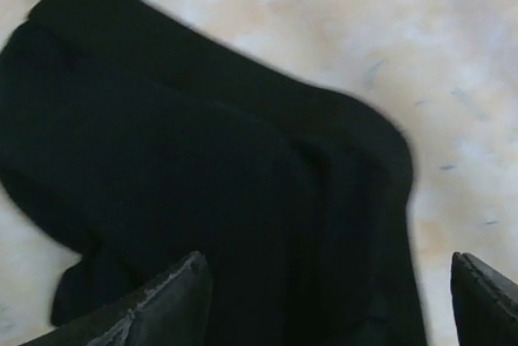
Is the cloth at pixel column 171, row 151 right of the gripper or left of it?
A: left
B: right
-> A: left
